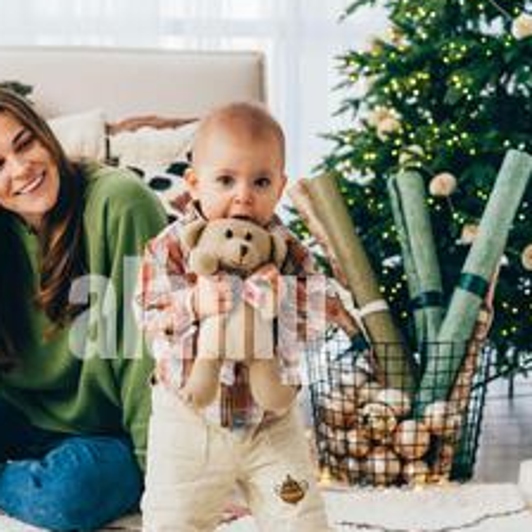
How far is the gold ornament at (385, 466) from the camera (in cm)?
228.3
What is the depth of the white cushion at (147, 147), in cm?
289.6
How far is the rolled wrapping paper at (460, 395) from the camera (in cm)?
230.7
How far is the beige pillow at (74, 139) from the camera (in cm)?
293.2
